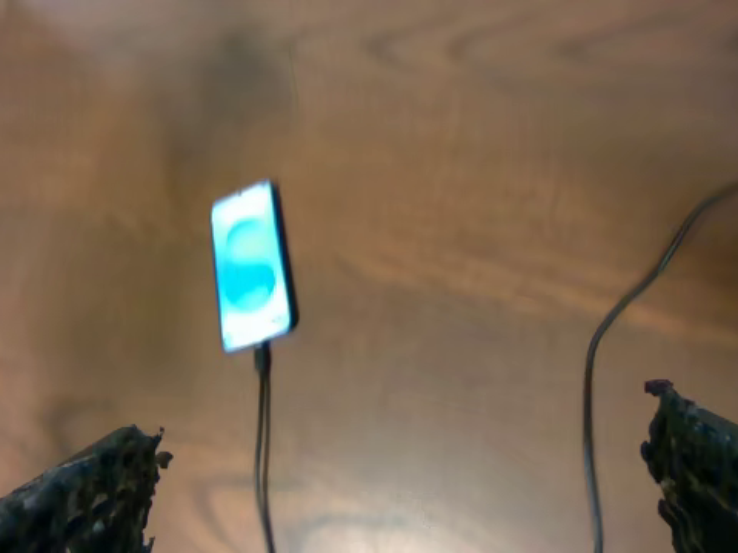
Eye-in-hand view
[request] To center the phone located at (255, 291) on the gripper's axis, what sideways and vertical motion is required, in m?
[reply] left: 0.121 and down: 0.136
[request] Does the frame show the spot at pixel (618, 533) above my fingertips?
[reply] no
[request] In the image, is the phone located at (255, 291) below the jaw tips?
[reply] no
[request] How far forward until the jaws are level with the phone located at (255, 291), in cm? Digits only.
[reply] 34.4
